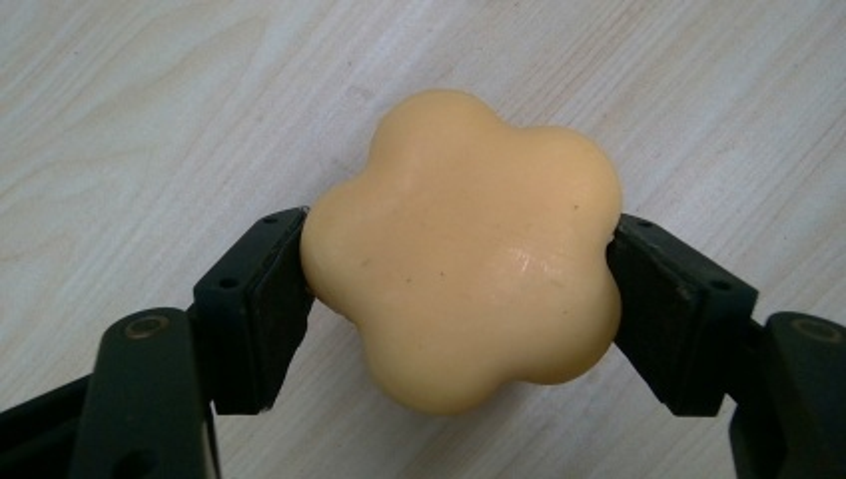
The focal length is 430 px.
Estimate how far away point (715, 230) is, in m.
0.133
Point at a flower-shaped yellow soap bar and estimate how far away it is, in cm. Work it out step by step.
Position in the image: (455, 240)
Edges: (460, 92), (460, 410)
Apparent size = 410 − 92 = 318 px
Real size ≈ 5.9 cm
Depth = focal length × real size ÷ apparent size = 430 × 5.9 ÷ 318 = 8.0 cm
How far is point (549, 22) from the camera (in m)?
0.139
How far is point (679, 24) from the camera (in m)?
0.138
